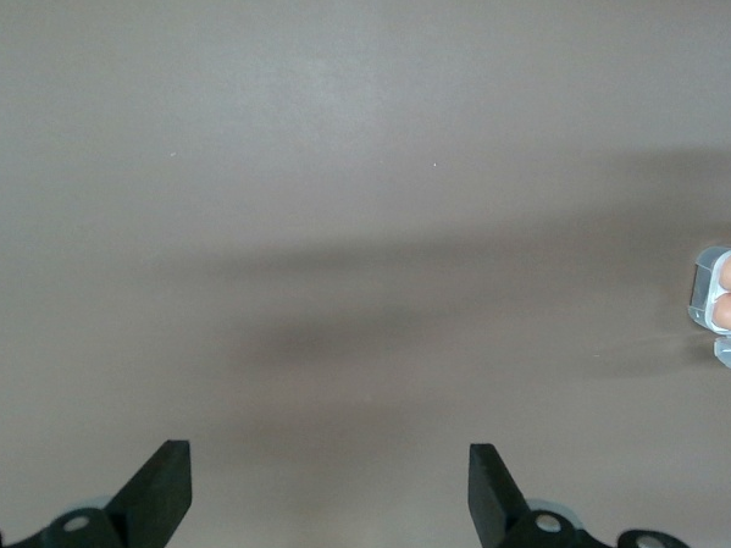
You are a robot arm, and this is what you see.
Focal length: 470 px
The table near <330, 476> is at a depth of 589 millimetres.
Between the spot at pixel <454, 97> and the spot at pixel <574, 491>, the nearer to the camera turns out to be the spot at pixel <454, 97>.
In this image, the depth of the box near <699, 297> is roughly 558 millimetres.
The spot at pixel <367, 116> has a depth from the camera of 495 millimetres.
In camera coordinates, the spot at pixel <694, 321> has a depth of 571 millimetres.
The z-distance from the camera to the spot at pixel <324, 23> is 471 millimetres.
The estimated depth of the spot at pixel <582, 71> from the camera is 501 millimetres.
